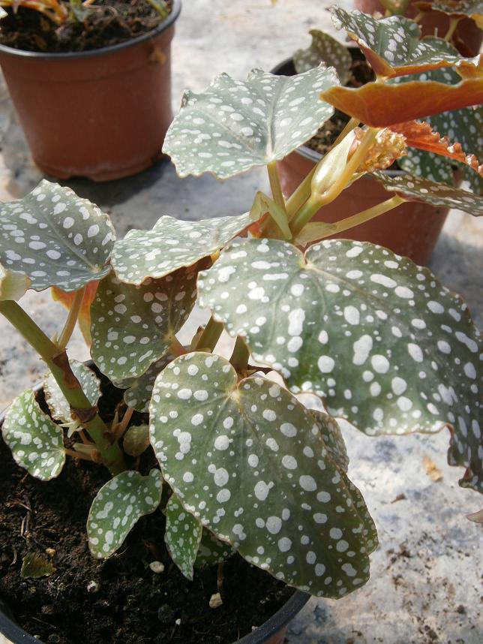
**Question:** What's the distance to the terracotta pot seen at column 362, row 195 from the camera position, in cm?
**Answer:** 56.4 cm

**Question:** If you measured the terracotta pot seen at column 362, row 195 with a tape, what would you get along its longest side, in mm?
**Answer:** 150 mm

